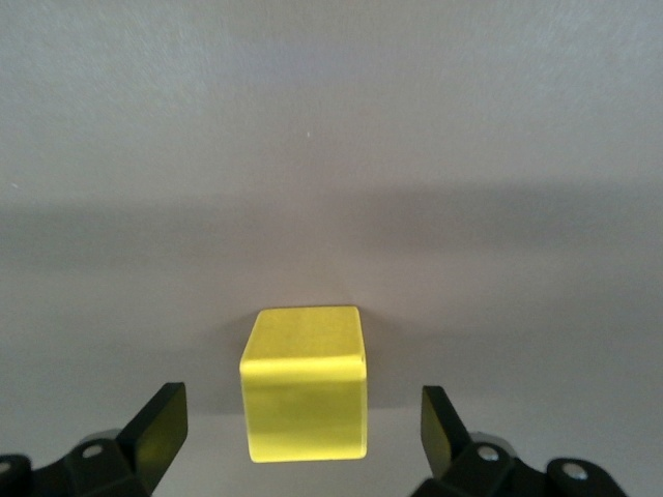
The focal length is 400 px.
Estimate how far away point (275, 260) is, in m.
0.196
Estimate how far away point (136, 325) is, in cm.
20.5
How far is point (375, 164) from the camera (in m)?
0.183
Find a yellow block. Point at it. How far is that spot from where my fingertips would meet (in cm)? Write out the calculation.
Where the fingertips would meet: pixel (307, 396), depth ~ 16.4 cm
Yellow block: pixel (303, 367), depth ~ 15.7 cm
Forward = object depth - fingertip depth = 15.7 - 16.4 = -0.7 cm
Right of the fingertips ~ -0.1 cm
Down from the fingertips ~ -1.4 cm
Distance = sqrt(forward**2 + right**2 + down**2) = sqrt((-0.7)**2 + (-0.1)**2 + (-1.4)**2) = 1.6 cm
